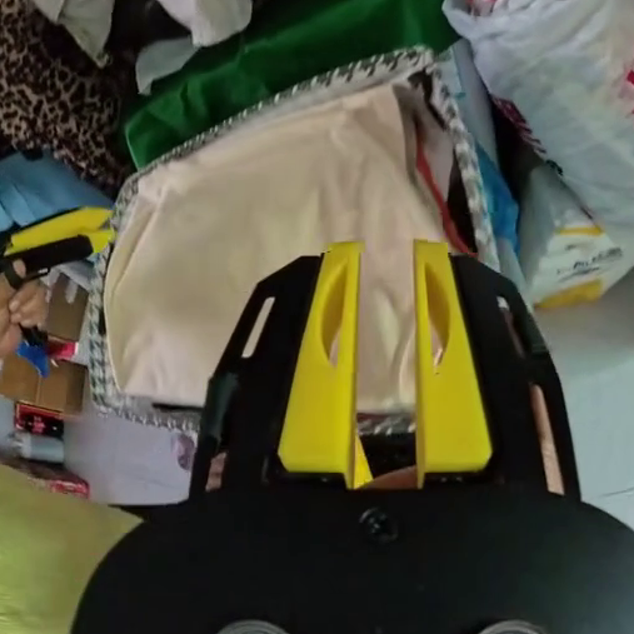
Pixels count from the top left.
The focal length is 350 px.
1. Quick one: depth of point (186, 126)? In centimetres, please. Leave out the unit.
48.5
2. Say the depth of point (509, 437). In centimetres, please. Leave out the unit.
6.1
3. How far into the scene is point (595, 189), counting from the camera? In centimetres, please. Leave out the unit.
37.8
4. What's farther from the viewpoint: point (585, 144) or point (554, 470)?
point (585, 144)
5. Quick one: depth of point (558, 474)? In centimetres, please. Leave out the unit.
5.5
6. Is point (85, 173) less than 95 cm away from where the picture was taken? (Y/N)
Y
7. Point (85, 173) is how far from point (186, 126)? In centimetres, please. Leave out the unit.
28.5
